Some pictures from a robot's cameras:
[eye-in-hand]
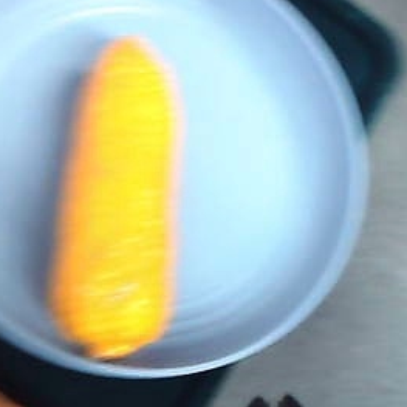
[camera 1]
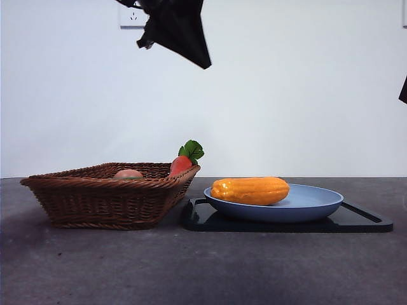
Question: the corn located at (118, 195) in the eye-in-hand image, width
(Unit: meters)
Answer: 0.049 meters.

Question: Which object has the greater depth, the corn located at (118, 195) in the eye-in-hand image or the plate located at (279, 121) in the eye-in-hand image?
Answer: The plate.

